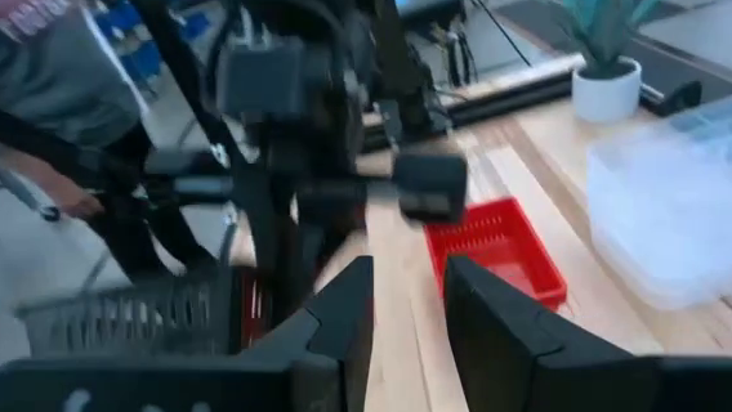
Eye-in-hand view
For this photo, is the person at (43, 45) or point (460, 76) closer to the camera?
the person at (43, 45)
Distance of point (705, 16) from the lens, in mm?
about 2961 mm
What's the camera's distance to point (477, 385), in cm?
about 8.0 cm
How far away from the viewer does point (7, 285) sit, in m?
about 2.504 m
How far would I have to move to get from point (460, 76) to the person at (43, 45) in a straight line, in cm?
about 133.5 cm
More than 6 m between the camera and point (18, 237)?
no
